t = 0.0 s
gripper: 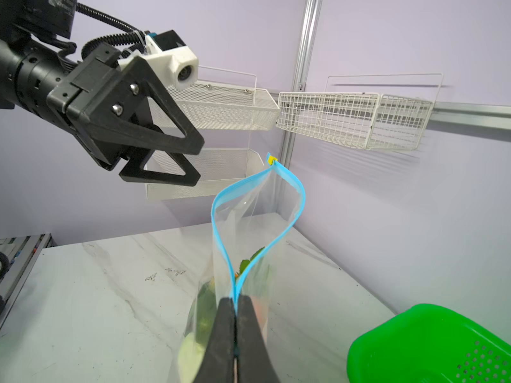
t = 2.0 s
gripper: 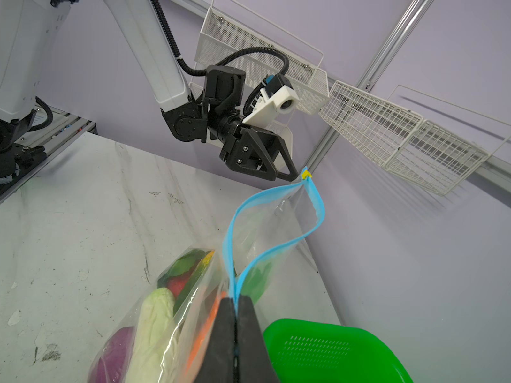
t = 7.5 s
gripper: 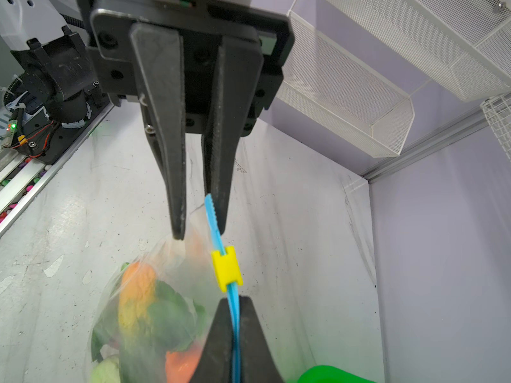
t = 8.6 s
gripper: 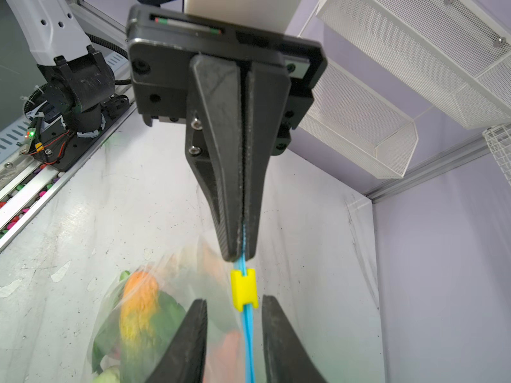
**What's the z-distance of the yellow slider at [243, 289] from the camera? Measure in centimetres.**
9.0

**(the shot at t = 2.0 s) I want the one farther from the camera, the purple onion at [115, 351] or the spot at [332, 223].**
spot at [332, 223]

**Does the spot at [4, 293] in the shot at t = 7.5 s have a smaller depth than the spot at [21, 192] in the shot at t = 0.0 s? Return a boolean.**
true

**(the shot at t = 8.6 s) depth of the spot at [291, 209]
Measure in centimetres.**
55.4

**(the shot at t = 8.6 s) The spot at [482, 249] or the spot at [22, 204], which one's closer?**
spot at [22, 204]

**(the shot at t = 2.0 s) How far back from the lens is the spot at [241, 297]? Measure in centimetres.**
9.0

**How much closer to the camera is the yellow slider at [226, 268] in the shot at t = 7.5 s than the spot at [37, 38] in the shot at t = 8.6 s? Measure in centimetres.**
16.0

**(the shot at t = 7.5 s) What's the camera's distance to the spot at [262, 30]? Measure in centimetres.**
11.2

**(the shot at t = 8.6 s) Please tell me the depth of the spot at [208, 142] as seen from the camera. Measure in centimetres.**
9.2

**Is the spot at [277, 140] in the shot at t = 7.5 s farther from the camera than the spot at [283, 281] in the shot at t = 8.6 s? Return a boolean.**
true

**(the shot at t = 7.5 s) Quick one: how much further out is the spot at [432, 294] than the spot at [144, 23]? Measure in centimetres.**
40.6

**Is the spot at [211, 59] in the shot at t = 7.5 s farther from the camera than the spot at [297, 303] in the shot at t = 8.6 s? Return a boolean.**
false

